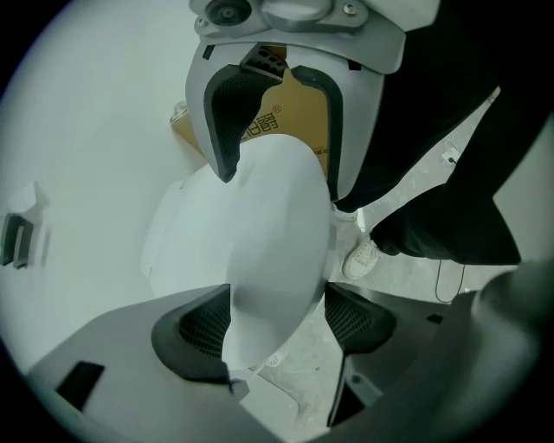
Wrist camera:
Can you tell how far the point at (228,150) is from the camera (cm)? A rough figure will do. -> 9
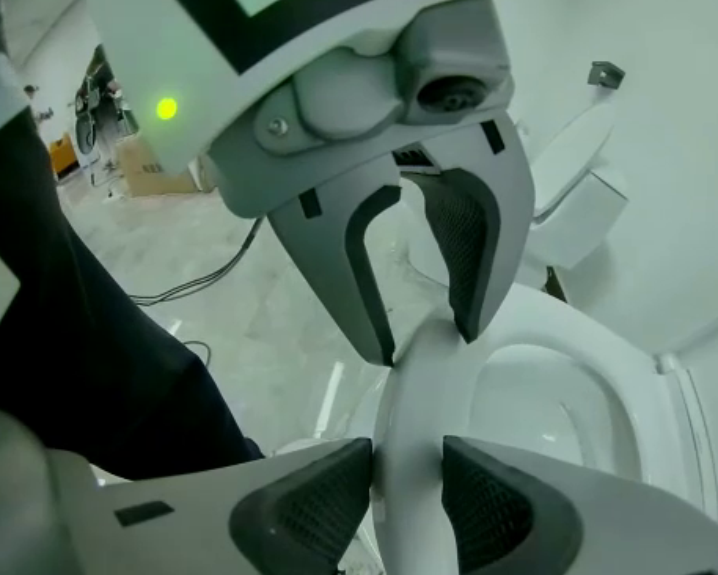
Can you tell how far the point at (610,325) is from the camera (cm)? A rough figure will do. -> 52
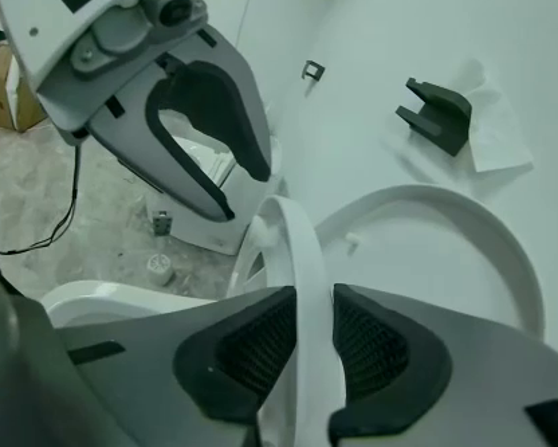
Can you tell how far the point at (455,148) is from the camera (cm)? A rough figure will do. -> 29
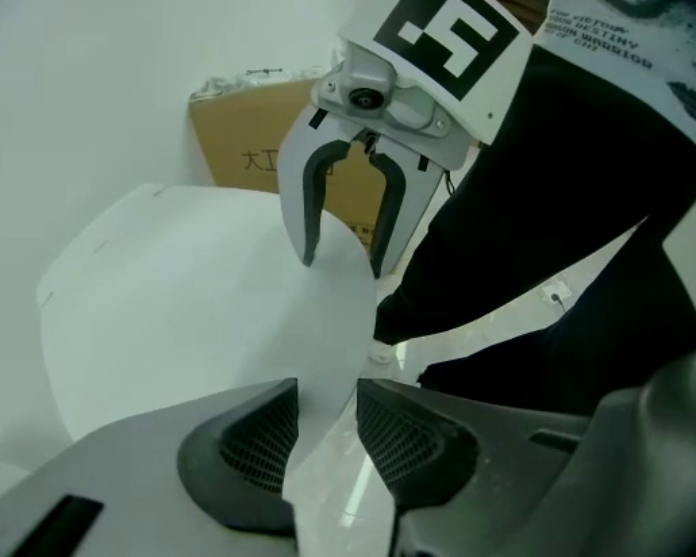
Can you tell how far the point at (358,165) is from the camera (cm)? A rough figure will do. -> 52
